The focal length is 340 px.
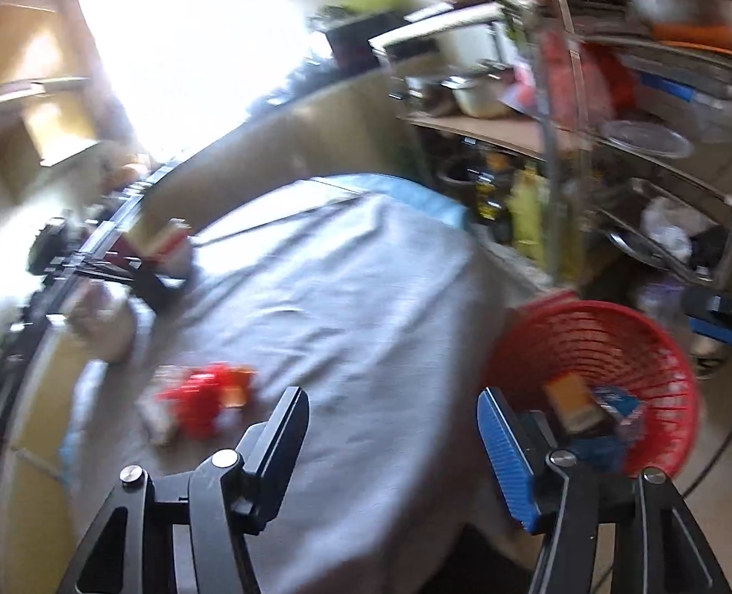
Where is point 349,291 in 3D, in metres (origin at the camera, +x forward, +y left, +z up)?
(0.418, 0.020, 0.007)

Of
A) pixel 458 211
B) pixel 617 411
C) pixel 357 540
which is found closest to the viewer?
pixel 357 540

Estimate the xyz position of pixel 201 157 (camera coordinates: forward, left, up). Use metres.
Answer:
(1.421, 0.823, 0.691)

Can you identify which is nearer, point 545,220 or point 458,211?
point 458,211

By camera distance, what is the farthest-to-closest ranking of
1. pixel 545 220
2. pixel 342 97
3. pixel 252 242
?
pixel 342 97
pixel 545 220
pixel 252 242

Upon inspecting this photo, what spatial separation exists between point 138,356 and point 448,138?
1230 mm

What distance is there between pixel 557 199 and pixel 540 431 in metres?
0.63

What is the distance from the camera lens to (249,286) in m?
0.53

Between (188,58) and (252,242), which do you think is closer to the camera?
(252,242)

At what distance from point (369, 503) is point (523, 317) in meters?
0.26

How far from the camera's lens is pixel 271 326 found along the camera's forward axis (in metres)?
0.43

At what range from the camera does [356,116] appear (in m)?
1.50

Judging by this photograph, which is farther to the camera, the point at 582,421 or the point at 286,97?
the point at 286,97

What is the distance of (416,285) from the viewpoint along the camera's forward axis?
37.2 centimetres

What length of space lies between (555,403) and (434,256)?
0.23 m

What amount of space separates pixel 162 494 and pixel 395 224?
450 mm

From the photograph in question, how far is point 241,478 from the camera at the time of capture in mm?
70

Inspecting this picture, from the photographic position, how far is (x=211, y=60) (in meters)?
1.57

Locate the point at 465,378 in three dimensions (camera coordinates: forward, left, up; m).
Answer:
(0.276, -0.086, -0.070)

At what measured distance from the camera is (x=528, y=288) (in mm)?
917

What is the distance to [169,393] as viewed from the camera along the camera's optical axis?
36.1 cm

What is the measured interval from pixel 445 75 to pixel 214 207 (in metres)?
1.25

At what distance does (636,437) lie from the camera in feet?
0.85
